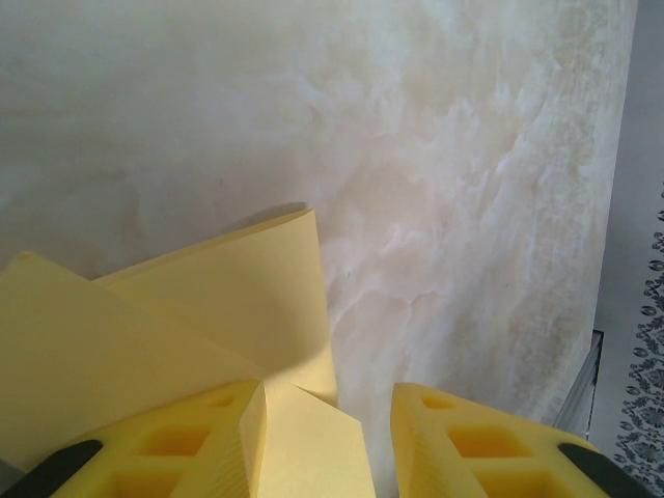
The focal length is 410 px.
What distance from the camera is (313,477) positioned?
0.373 ft

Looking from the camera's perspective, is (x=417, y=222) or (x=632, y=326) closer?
(x=417, y=222)

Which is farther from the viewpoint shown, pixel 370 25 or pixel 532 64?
pixel 532 64

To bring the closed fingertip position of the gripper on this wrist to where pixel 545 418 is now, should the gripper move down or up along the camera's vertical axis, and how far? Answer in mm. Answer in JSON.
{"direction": "down", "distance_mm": 111}

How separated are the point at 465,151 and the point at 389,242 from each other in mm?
57

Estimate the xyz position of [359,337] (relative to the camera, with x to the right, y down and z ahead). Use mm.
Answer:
(11, 26, 127)

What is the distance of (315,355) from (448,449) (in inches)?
1.95

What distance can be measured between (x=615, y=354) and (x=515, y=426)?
1.876ft

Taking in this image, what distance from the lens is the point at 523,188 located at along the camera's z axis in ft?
0.706

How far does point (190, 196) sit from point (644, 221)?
531 millimetres

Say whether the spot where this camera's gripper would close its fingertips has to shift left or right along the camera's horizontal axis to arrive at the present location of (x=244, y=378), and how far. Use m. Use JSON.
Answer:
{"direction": "left", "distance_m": 0.019}

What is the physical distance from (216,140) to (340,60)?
0.042 m

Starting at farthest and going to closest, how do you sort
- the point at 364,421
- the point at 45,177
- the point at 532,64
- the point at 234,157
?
the point at 532,64 → the point at 364,421 → the point at 234,157 → the point at 45,177

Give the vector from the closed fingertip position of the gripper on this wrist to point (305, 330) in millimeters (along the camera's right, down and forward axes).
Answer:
(-6, -15, 8)

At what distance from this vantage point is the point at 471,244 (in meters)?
0.177

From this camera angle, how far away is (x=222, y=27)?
0.077m

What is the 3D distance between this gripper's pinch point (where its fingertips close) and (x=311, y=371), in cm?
1.4

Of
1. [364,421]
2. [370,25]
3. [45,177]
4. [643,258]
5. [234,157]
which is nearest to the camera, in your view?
[45,177]

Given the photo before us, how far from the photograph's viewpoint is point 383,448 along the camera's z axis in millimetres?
149

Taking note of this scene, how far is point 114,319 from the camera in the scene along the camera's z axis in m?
0.068

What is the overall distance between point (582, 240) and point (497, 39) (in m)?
0.248

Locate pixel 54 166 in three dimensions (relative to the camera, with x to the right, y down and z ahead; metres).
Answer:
(-0.041, -0.013, 0.061)

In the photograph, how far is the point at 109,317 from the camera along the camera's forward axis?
68 millimetres

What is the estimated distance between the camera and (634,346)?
1.640 feet

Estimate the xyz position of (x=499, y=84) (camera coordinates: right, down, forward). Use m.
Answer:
(0.074, -0.071, 0.171)

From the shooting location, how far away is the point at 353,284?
4.70 inches
